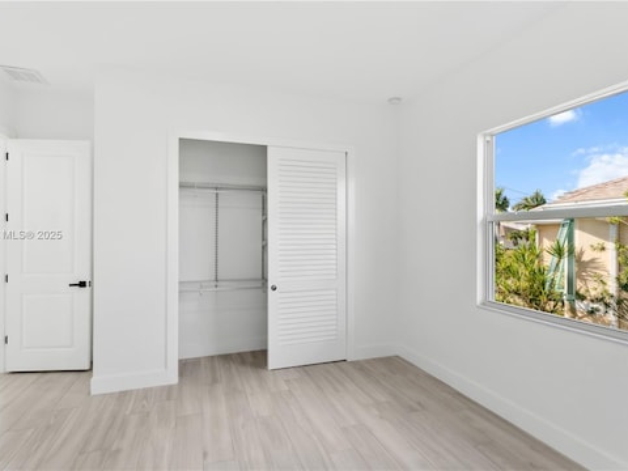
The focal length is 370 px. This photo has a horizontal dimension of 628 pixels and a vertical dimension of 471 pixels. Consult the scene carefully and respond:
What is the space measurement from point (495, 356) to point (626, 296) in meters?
0.93

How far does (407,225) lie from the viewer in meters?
3.68

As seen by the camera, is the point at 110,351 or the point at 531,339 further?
the point at 110,351

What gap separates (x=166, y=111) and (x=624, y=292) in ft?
11.0

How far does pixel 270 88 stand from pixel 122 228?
5.76 ft

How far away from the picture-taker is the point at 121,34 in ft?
8.13

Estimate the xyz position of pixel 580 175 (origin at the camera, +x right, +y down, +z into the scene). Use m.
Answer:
(1.56, -0.35, 2.17)

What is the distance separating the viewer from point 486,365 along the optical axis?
2.71 meters

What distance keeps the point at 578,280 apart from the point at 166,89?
3.30 meters

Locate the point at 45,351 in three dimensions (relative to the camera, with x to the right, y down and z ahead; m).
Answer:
(-2.43, 1.05, 3.33)

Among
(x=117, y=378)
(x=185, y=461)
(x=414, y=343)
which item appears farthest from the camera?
(x=414, y=343)

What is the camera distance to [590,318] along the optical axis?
2.14m

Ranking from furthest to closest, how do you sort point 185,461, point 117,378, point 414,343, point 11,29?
point 414,343
point 117,378
point 11,29
point 185,461

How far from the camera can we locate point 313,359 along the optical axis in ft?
11.7

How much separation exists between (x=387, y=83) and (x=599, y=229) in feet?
6.56

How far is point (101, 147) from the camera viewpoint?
2920 mm

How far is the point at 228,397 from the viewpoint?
9.35 feet

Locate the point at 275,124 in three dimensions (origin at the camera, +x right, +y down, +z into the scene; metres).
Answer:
(-0.36, -1.02, 3.41)

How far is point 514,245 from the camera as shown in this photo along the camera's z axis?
2.66 m

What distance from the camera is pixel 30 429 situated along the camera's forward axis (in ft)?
7.73

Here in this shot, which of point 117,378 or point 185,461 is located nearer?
point 185,461

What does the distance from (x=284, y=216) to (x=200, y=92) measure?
4.26ft

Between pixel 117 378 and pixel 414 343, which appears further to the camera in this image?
pixel 414 343
